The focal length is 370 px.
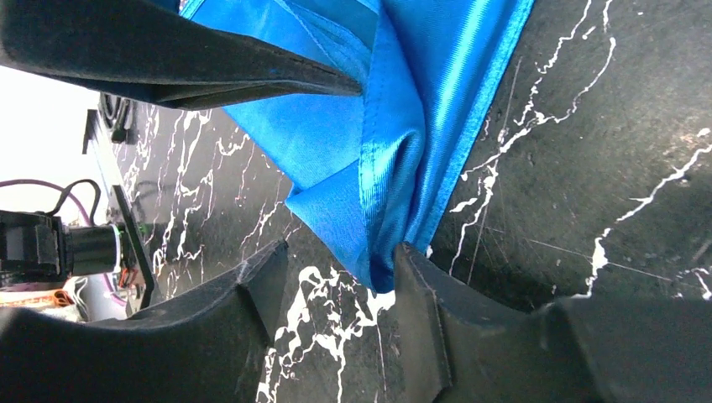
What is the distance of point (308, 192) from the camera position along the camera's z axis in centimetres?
18.7

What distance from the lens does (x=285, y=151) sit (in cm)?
21.6

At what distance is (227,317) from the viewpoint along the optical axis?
0.236 ft

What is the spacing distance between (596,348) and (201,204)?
32.9cm

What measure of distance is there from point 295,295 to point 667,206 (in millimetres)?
184

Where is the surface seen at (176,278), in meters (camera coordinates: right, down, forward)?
(-0.180, 0.073, 0.362)

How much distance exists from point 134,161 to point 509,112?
1.536ft

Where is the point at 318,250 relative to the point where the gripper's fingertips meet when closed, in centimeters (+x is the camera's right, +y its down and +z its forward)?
(-1.4, 0.8, 5.9)

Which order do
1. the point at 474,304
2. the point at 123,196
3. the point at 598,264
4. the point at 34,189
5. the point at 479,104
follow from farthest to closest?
1. the point at 34,189
2. the point at 123,196
3. the point at 479,104
4. the point at 598,264
5. the point at 474,304

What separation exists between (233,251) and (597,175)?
0.241 m

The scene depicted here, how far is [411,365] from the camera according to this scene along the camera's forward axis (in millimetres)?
84

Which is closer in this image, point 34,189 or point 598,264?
point 598,264

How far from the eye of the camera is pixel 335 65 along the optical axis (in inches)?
7.28

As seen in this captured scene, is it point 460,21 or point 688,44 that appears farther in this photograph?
point 460,21

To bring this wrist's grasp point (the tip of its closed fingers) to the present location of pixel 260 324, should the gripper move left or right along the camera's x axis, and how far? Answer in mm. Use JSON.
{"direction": "left", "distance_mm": 18}

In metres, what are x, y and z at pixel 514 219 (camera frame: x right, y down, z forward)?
(0.057, 0.005, 0.132)

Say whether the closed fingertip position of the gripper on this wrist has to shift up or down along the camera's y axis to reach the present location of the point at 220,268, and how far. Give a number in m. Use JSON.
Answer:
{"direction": "down", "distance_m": 0.034}

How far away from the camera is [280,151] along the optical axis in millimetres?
220

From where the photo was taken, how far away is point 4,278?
37.0cm

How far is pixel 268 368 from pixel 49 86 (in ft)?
2.239

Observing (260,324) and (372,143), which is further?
(372,143)

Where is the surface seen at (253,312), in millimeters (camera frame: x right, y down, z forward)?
(-26, 27, 92)

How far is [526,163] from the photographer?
12.9cm

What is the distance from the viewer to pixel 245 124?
9.84 inches

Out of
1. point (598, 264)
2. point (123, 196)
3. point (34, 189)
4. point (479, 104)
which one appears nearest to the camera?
point (598, 264)

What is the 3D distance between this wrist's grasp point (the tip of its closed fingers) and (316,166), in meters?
0.061

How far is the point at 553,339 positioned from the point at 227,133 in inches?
11.24
